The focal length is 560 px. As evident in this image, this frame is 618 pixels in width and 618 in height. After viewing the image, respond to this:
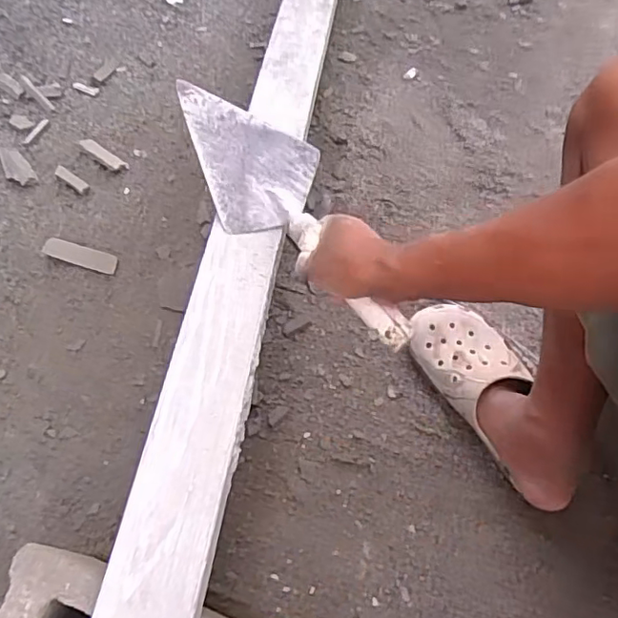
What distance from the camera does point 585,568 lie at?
25.58 inches

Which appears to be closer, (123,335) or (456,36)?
(123,335)

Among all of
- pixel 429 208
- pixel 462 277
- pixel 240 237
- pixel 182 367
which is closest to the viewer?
pixel 462 277

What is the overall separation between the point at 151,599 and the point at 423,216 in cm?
65.6

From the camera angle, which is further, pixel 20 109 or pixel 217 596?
pixel 20 109

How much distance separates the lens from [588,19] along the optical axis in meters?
1.06

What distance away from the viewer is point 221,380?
53.6 cm

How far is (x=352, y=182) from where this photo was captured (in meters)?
0.93

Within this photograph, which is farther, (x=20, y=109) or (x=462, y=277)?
(x=20, y=109)

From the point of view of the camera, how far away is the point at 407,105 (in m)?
1.02

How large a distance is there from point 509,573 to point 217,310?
45.4 cm

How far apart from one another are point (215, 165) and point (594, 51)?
79.1 cm

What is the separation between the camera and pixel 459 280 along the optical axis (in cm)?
43.4

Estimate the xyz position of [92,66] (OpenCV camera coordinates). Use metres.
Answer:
(-0.396, -0.445, 1.036)

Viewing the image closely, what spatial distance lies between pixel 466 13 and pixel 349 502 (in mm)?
957

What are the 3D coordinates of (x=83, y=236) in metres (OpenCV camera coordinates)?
(-0.340, -0.110, 0.852)

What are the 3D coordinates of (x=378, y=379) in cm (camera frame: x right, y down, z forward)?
(9.3, 9.5, 76.3)

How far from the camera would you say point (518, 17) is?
3.601 feet

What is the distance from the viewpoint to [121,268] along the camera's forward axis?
83.2 cm

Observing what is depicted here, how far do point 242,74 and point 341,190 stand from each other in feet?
1.12

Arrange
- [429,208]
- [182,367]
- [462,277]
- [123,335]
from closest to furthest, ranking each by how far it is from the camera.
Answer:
[462,277]
[182,367]
[123,335]
[429,208]

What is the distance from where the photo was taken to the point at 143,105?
1.00 metres

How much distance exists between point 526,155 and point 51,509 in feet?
2.85
